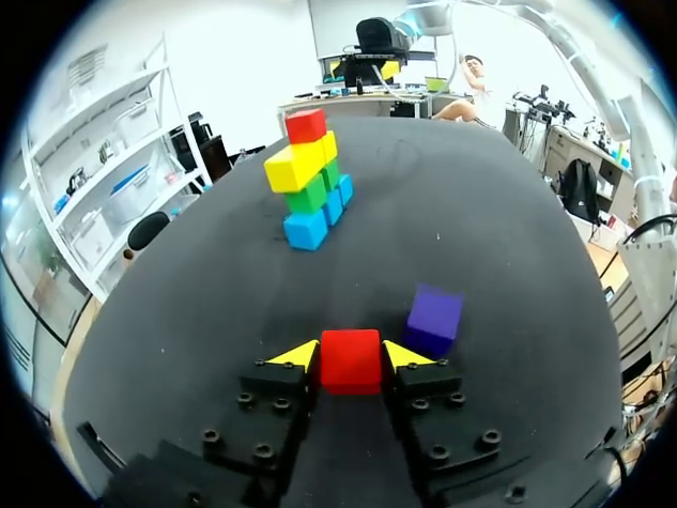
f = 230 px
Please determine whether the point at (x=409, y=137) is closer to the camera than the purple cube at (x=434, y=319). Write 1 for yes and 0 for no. 0
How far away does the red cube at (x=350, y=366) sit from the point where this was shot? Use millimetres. 101 millimetres.
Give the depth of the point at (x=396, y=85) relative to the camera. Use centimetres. 221.5 centimetres.
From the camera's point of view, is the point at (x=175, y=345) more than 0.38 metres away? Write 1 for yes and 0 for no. 0
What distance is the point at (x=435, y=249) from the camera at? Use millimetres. 199 millimetres.
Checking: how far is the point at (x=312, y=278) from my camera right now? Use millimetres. 198 millimetres.
